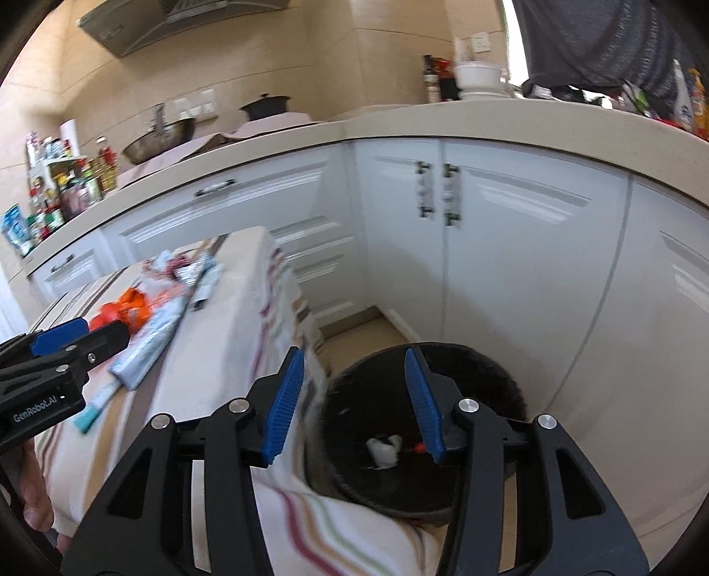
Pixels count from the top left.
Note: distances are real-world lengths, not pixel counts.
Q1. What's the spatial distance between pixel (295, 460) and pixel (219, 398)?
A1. 16.9 centimeters

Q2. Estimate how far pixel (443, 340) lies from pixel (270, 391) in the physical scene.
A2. 65.9 centimeters

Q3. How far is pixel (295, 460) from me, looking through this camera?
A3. 27.4 centimeters

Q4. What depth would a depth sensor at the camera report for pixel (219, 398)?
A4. 16.8 centimeters

